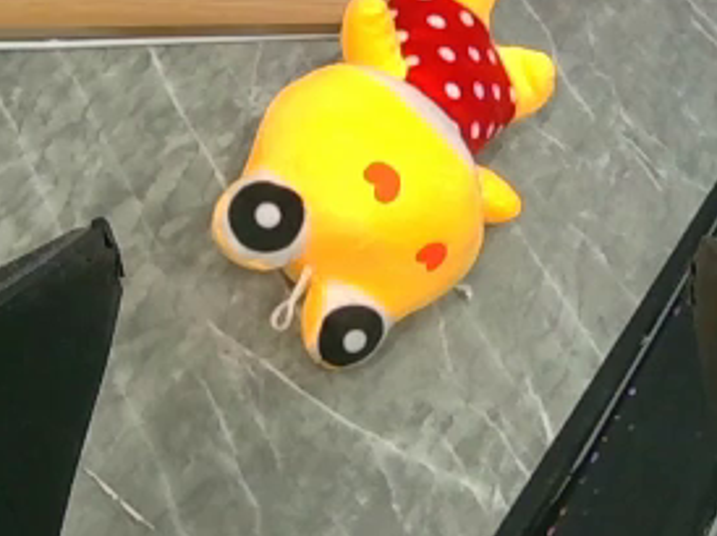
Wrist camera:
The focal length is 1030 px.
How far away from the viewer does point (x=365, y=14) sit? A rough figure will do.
Around 17 in.
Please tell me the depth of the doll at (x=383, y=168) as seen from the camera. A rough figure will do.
Around 16 in.
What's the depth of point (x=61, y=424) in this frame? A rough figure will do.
Around 5 in.
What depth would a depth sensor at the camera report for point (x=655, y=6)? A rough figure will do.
Around 25 in.
